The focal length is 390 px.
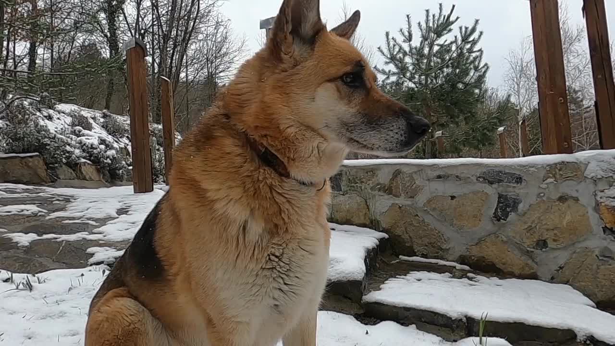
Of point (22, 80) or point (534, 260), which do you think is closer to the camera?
point (534, 260)

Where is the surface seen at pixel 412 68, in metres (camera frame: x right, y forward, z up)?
(2.81, 10.41, 2.78)

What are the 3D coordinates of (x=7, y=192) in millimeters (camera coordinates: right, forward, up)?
(-5206, 6758, -338)

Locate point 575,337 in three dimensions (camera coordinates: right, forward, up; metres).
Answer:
(1.57, 2.28, -0.96)

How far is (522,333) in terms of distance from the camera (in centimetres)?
234

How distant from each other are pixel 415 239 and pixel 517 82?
2132 cm

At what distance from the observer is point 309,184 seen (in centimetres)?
160

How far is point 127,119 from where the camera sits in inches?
474

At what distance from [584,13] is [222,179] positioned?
3.77 m

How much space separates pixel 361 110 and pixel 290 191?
1.49 ft

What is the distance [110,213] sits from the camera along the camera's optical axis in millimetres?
4992

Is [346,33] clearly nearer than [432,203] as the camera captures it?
Yes

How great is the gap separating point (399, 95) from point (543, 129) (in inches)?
284

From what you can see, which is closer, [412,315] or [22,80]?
[412,315]

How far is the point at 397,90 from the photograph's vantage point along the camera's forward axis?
1058 centimetres

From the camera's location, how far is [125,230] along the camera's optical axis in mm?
4129

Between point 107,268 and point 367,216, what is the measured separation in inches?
95.4

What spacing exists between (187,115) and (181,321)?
15.7 metres

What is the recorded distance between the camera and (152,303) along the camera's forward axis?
1609 millimetres

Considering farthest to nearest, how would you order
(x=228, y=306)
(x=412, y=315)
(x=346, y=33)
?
(x=412, y=315) → (x=346, y=33) → (x=228, y=306)

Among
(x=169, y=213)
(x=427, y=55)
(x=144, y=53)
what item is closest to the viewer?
(x=169, y=213)

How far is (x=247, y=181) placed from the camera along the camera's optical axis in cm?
151

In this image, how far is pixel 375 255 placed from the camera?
3.45 metres
